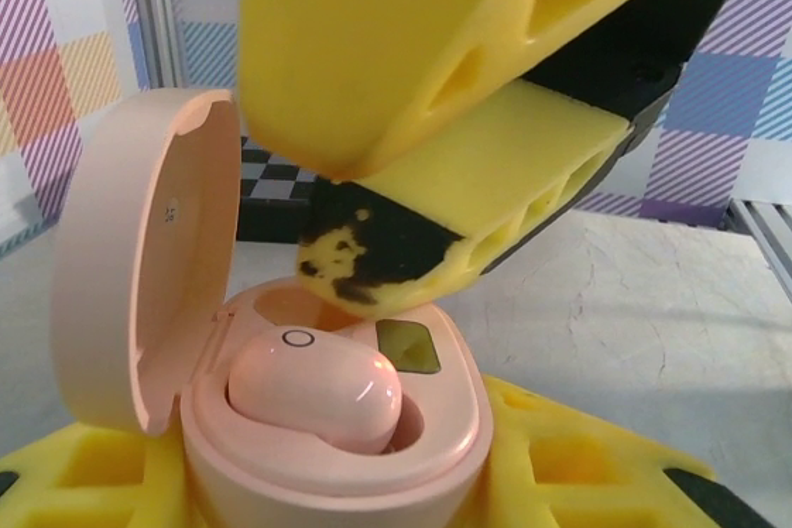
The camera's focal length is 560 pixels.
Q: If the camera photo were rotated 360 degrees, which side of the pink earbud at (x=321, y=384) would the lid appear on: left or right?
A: left
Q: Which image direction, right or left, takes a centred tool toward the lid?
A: left
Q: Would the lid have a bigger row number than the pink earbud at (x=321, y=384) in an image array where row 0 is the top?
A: no
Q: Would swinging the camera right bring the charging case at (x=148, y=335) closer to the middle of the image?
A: no
